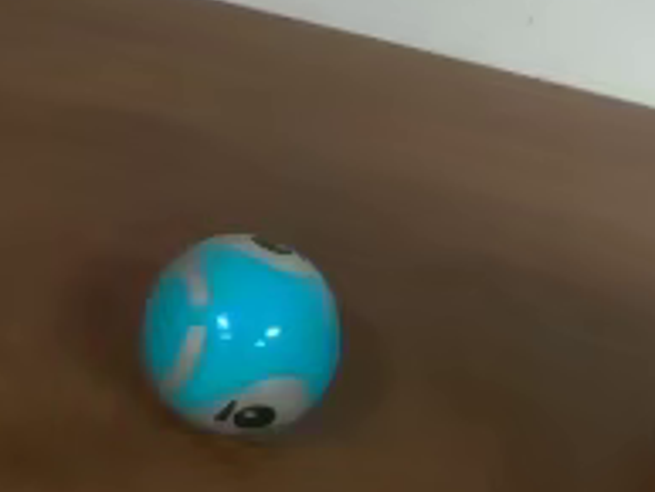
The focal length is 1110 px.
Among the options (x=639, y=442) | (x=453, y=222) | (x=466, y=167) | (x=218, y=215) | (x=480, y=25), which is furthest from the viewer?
(x=480, y=25)

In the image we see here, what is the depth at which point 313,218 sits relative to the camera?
0.455 meters

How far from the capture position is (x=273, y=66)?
0.559 meters

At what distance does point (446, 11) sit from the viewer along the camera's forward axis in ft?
2.015

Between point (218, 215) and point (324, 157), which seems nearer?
point (218, 215)

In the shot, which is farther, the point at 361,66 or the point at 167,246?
the point at 361,66

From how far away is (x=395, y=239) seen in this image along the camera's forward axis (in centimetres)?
45.9

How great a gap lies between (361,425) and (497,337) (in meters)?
0.082

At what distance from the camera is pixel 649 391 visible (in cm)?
42.1

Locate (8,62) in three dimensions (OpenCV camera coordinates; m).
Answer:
(-0.146, -0.084, 0.492)

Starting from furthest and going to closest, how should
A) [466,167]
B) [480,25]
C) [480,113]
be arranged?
1. [480,25]
2. [480,113]
3. [466,167]

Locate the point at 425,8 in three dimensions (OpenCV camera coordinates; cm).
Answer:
(5.4, -13.3, 61.3)

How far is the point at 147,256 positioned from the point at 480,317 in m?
0.129

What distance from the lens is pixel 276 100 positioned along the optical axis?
1.746 ft

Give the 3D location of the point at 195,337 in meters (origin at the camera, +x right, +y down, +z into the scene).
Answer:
(-0.038, 0.025, 0.312)

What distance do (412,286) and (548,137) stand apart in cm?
17.7

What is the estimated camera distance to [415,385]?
0.388m

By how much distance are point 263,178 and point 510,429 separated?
0.510 feet

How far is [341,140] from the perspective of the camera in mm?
515

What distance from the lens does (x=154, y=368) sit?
12.77 inches

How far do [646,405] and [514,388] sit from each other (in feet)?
0.173

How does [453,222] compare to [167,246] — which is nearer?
[167,246]

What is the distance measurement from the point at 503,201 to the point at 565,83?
158 mm
